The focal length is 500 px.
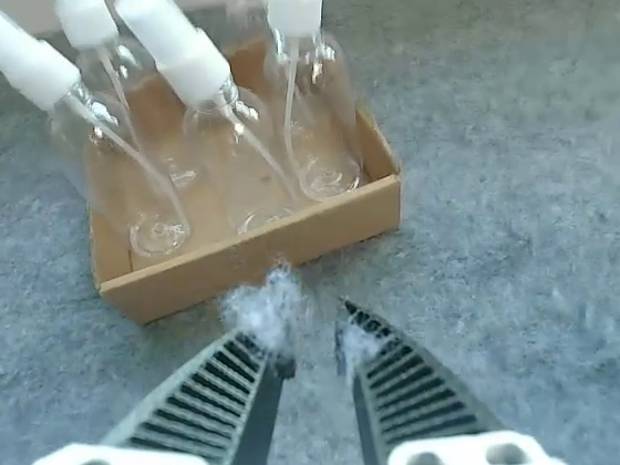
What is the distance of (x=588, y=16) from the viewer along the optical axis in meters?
0.34

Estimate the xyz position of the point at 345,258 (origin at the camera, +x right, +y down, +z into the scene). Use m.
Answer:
(0.019, 0.014, 0.267)

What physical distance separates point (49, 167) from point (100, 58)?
0.14 metres

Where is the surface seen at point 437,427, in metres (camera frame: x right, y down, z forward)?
(0.022, 0.034, 0.087)

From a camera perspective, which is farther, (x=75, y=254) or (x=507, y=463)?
(x=75, y=254)

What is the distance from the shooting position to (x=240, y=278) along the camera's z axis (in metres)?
0.26

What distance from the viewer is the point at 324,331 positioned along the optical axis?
9.69 inches

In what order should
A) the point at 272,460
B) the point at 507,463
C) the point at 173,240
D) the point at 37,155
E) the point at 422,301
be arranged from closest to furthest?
1. the point at 507,463
2. the point at 272,460
3. the point at 422,301
4. the point at 173,240
5. the point at 37,155

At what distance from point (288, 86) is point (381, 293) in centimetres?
11.0

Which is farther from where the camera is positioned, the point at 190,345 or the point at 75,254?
the point at 75,254

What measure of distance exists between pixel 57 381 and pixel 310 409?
13.3 centimetres

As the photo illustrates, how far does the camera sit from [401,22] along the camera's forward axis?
1.222ft

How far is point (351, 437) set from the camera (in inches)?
8.51

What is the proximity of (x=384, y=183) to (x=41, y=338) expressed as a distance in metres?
0.20

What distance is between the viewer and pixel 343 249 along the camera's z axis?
271 mm

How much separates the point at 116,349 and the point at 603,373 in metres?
0.23

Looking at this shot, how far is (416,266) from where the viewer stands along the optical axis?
0.26 m

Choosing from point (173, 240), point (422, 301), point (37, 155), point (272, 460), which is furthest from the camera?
point (37, 155)

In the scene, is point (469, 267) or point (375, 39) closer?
point (469, 267)

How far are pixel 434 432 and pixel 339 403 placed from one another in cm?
14.6

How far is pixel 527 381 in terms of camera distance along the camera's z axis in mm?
216

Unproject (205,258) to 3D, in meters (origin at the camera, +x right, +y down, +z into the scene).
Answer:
(-0.050, 0.012, 0.238)

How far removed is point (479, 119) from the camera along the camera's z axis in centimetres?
30.5
